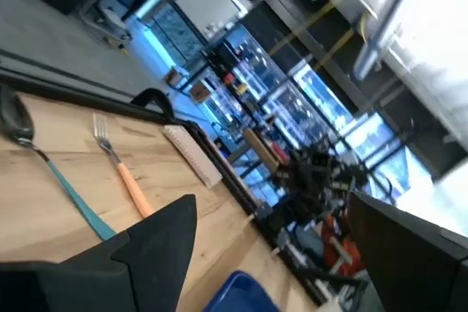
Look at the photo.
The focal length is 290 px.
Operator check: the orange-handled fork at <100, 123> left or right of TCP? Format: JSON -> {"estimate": "left"}
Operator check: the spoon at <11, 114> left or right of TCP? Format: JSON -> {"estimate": "left"}
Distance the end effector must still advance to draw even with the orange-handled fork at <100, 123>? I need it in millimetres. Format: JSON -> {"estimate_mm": 363}
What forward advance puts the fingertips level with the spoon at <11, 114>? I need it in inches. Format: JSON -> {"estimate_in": 8}
